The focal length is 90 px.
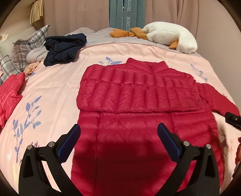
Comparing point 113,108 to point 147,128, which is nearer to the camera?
point 147,128

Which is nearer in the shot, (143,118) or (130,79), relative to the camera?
(143,118)

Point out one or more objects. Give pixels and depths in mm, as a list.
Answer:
- pink floral bed cover (52, 90): 302 mm
- crumpled navy garment (65, 48): 411 mm
- white plush goose (170, 36): 495 mm

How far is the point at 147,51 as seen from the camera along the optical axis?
0.483 m

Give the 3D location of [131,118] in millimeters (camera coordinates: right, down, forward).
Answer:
(26, 46, 201)

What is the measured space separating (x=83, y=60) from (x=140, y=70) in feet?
1.109

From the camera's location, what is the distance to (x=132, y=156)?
0.142 metres

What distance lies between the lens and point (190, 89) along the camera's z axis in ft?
0.791

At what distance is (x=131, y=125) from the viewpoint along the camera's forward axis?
188mm

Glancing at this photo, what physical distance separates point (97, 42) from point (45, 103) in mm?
484

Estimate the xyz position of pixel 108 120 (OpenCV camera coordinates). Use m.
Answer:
(-0.025, 0.050, 0.199)

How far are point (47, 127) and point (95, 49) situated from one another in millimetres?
475

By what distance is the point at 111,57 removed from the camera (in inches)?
19.32

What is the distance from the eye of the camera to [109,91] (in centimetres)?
23.8

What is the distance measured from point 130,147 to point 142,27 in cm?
131.0

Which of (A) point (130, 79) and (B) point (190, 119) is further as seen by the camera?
(A) point (130, 79)

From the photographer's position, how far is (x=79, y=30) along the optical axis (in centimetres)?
86.6

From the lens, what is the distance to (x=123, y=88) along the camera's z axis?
9.75 inches
